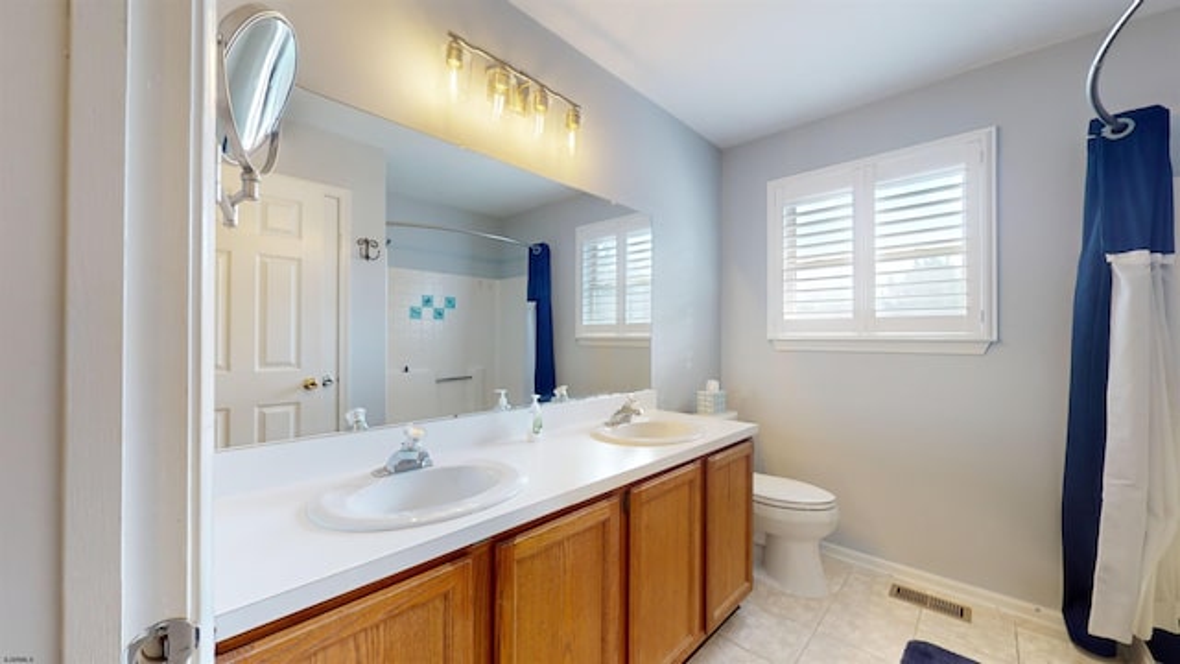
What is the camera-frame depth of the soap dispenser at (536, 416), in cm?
171.2
